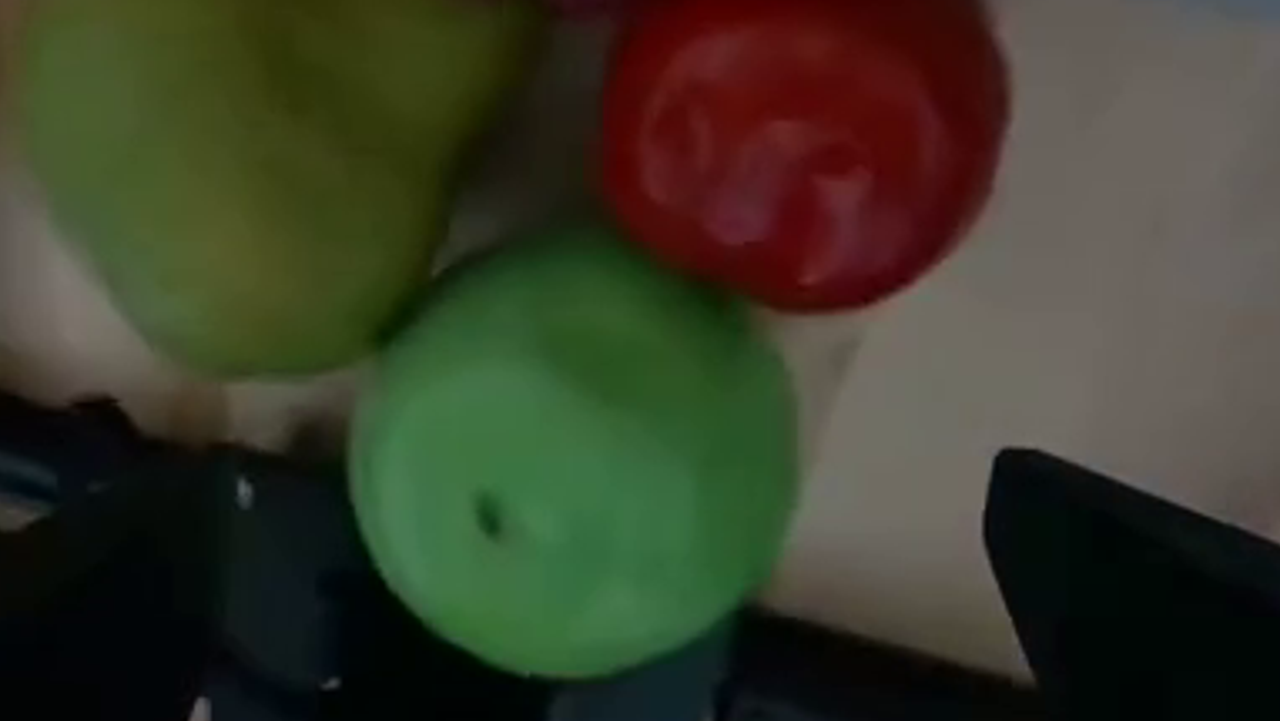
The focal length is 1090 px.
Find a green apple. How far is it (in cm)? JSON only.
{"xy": [578, 410], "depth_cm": 16.4}
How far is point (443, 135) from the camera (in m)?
0.167
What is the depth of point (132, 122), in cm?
15.2
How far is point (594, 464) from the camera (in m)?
0.166
